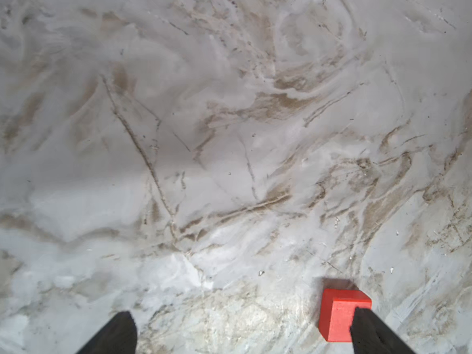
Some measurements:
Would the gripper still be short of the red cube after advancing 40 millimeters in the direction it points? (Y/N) Y.
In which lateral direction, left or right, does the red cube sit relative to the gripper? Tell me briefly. Right!
